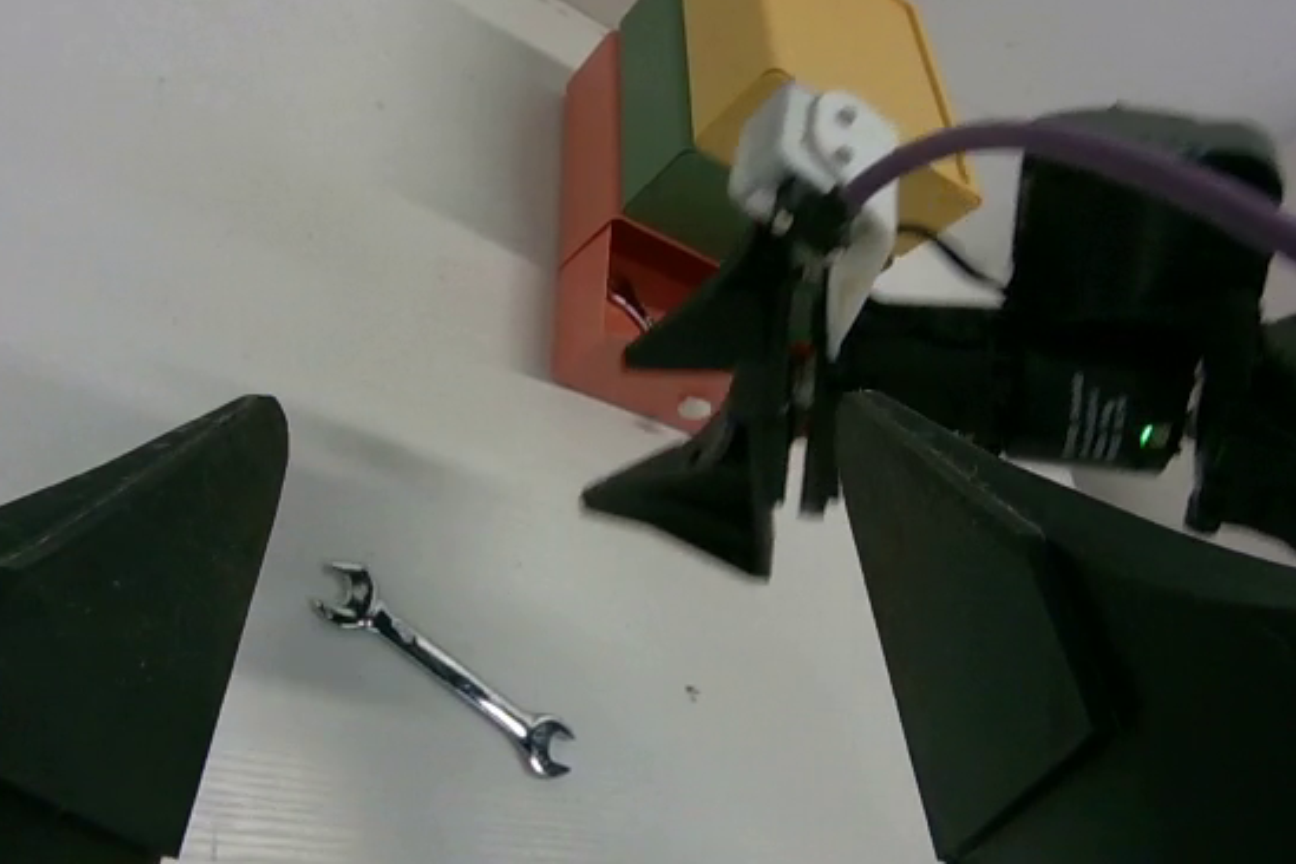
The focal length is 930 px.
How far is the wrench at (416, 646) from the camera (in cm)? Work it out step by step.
Real size ~ 12.9 cm
Endpoints: (342, 591), (549, 744)
Apparent size = sqrt((549 - 342)**2 + (744 - 591)**2) = 257 px
Distance = focal length * real size / apparent size = 930 * 12.9 / 257 = 46.7 cm
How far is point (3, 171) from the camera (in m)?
0.45
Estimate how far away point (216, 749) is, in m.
0.38
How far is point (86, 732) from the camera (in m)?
0.09
